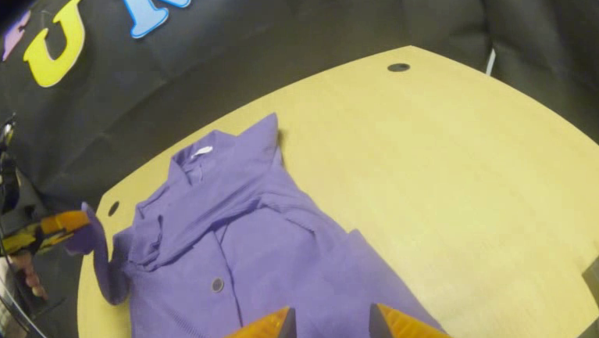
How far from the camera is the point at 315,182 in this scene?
334mm

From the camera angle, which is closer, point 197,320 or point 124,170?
point 197,320

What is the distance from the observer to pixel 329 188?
0.316 metres

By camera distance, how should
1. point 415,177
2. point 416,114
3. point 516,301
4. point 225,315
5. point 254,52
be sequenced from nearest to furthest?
point 516,301, point 225,315, point 415,177, point 416,114, point 254,52

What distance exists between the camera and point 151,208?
43.9 centimetres

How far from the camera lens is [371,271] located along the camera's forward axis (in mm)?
192

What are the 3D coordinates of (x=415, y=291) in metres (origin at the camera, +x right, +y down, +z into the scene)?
(0.101, 0.121, 0.179)

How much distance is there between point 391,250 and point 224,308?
0.193 meters

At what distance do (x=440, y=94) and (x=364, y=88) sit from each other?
159 millimetres

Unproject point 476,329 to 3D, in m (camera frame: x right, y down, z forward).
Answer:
(0.144, 0.146, 0.126)

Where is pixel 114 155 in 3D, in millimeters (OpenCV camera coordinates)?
(-582, -69, 629)

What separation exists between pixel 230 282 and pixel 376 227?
0.177m

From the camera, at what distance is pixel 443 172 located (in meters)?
0.262

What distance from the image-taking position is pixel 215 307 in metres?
0.231

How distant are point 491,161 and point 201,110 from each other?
2.151 ft

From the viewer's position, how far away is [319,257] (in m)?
0.231

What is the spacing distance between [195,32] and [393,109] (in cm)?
48.7

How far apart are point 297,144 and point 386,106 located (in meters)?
0.173

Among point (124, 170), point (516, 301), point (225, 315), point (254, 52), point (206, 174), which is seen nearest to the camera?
point (516, 301)

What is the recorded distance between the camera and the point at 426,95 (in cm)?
39.5

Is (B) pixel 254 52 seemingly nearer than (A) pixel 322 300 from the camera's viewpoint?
No

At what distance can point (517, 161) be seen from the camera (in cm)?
22.3

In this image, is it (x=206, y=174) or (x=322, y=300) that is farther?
(x=206, y=174)
